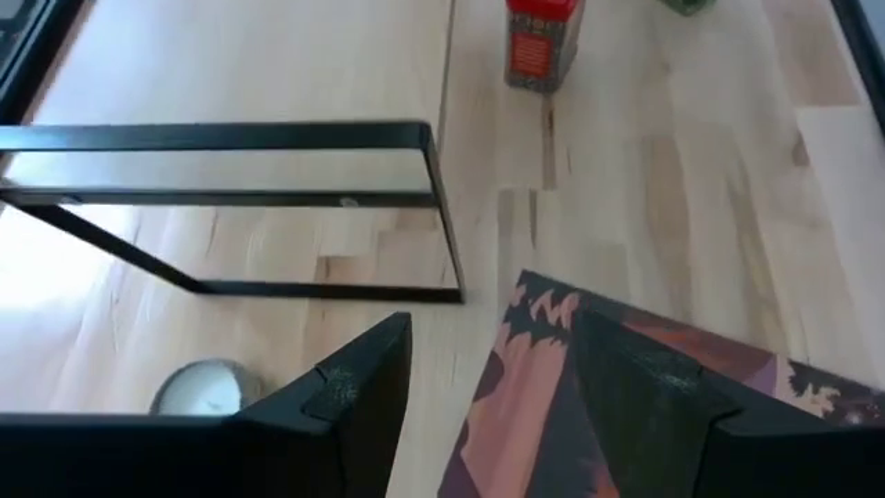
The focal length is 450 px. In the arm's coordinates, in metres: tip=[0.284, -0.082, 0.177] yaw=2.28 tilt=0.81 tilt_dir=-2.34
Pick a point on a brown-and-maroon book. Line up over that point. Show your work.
Brown-and-maroon book: pixel (527, 454)
Spot straight below the gripper: (492, 413)
Error right in the picture ≈ 0.019 m
Error up in the picture ≈ -0.023 m
Picture right, in the arm's axes = (cos(yaw), sin(yaw)) = (cos(2.28), sin(2.28)) = (-0.651, 0.759)
Picture up, in the arm's axes = (-sin(yaw), cos(yaw)) = (-0.759, -0.651)
Move = error right × picture right + error up × picture up = 0.019 × (-0.651, 0.759) + (-0.023) × (-0.759, -0.651) = (0.005, 0.029) m
Goal = tip + move = (0.284, -0.082) + (0.005, 0.029) = (0.289, -0.053) m
Distance to move = √(0.005² + 0.029²) = 0.029 m
Already lined up (within 0.02 m)? 0.029 ≥ 0.02, so no
